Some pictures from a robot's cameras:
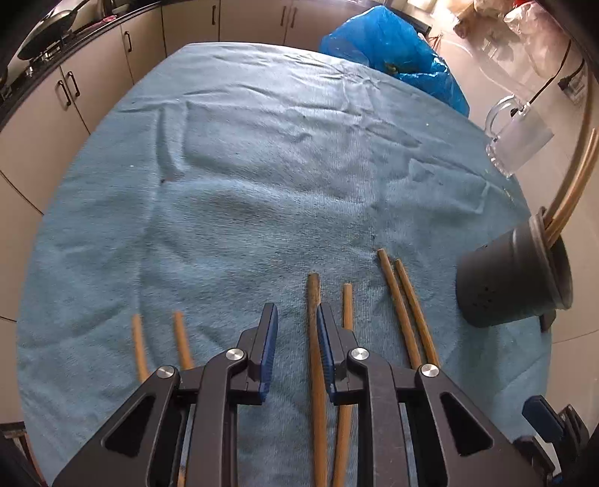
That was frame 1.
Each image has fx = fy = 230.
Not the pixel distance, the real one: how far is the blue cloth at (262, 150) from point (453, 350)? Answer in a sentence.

Measured point to point, the blue cloth at (262, 150) and point (453, 350) are 0.235 metres apart.

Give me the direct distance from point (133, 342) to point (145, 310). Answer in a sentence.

In the real scene, point (133, 342) and point (145, 310) are separated by 0.024 metres, point to point.

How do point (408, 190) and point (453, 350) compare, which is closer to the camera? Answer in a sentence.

In this photo, of point (408, 190) and point (453, 350), the one closer to the camera is point (453, 350).

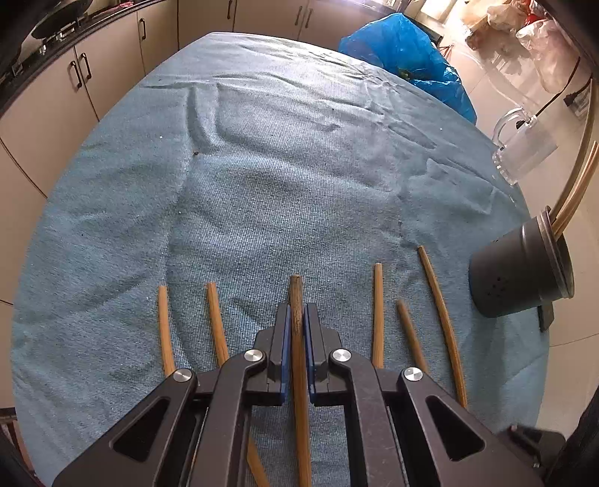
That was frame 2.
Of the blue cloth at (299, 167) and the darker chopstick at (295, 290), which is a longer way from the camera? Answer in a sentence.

Comparing the darker chopstick at (295, 290) and the blue cloth at (299, 167), the more distant object is the blue cloth.

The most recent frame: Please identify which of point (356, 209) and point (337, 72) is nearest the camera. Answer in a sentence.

Between point (356, 209) and point (337, 72), the one closer to the camera is point (356, 209).

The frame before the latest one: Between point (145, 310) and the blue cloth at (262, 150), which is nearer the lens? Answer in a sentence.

Out of the blue cloth at (262, 150) and point (145, 310), closest to the camera is point (145, 310).

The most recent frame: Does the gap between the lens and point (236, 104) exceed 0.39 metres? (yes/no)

no

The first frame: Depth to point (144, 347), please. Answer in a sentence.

The distance from the camera to point (144, 347) comes out to 0.110 metres.

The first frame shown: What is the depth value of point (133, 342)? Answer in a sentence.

Looking through the camera, point (133, 342) is about 0.109 metres away.

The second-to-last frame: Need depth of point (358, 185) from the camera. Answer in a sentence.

Along the camera's viewing axis, point (358, 185) is 0.185 metres out.

